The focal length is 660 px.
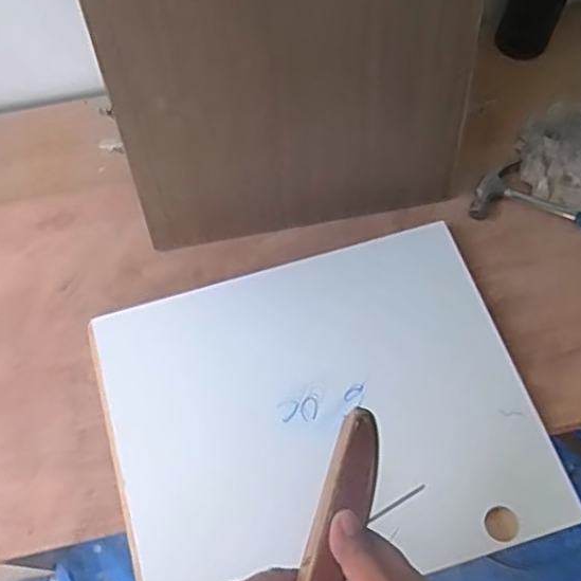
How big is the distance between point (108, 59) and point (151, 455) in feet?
1.388

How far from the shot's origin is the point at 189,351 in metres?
0.775

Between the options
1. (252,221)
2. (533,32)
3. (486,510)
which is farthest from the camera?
(533,32)

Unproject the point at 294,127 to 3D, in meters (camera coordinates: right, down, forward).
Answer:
(0.005, -0.190, 0.779)

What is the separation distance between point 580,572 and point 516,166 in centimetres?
83.4

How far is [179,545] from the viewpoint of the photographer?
69.3 cm

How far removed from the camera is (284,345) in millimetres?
771

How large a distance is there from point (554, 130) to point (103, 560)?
1.101 meters

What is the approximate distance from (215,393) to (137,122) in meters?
0.314

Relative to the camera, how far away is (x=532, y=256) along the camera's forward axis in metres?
0.850

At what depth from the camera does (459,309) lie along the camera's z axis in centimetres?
77.3

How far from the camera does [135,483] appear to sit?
2.383 ft

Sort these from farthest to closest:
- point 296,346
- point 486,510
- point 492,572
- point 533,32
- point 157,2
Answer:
point 492,572, point 533,32, point 296,346, point 486,510, point 157,2

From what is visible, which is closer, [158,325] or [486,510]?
[486,510]

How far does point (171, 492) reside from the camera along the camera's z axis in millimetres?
722

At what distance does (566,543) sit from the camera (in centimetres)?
128.5

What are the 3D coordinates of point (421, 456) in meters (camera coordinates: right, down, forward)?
(0.144, 0.183, 0.730)

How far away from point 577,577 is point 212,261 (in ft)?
3.155

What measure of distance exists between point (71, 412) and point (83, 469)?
2.71 inches

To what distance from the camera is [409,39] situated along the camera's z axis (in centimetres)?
72.1

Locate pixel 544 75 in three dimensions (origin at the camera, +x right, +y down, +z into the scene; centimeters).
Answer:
(37.4, -31.6, 99.2)

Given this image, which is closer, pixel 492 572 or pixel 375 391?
pixel 375 391

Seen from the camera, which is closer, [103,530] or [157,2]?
[157,2]
